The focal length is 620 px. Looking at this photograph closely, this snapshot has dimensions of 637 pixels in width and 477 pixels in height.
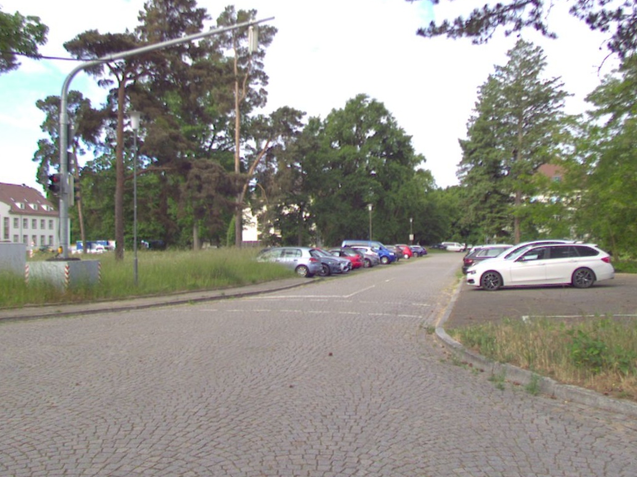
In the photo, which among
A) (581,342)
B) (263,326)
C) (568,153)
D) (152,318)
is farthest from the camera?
(568,153)

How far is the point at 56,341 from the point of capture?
1050 cm

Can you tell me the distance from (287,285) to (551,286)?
993 centimetres

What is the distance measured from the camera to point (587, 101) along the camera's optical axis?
28.5m

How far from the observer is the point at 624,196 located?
85.4 ft

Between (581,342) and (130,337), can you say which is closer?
(581,342)

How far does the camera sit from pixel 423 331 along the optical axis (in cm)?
1137

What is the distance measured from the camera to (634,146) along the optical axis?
2789 centimetres

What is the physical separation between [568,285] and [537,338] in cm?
1312

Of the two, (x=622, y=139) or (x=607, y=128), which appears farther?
(x=607, y=128)

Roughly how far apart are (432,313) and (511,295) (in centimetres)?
545

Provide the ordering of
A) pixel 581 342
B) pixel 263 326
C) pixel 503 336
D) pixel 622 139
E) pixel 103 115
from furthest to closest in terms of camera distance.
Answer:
1. pixel 103 115
2. pixel 622 139
3. pixel 263 326
4. pixel 503 336
5. pixel 581 342

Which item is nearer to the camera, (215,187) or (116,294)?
(116,294)

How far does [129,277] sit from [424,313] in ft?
29.2

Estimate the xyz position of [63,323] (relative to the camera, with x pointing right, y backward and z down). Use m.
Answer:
(-5.46, -13.16, 1.78)

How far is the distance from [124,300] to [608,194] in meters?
24.4

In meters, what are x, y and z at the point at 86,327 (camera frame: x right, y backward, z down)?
(-4.64, -12.26, 1.72)

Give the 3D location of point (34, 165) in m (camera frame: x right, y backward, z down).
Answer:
(-35.02, -75.37, -8.74)

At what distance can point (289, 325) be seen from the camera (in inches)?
474

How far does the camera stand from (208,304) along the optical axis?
18.3 metres

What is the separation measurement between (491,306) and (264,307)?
582cm

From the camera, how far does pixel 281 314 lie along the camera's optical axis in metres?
14.0

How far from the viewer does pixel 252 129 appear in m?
78.4
